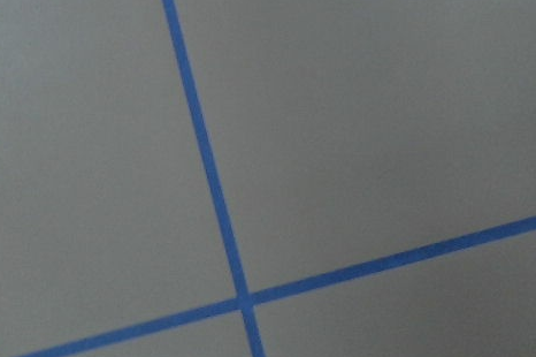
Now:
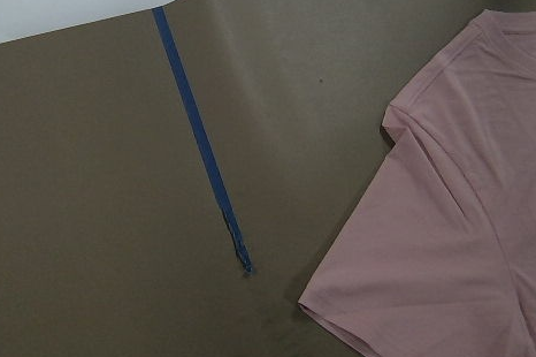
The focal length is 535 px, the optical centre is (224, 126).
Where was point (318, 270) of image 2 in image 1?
out of view
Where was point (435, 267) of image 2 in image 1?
out of view
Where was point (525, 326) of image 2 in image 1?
out of view
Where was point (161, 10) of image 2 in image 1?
out of view
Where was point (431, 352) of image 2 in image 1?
out of view
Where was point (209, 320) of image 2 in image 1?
out of view
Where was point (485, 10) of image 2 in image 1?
out of view
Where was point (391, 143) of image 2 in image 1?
out of view
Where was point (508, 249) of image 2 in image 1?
out of view
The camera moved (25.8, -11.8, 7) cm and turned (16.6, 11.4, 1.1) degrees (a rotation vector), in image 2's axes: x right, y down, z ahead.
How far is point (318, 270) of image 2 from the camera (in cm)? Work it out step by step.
Match in image 1: out of view, so can't triangulate
Depth by eye ≈ 41.9 cm
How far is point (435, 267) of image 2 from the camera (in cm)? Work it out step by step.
Match in image 1: out of view, so can't triangulate
Depth by eye ≈ 42.8 cm
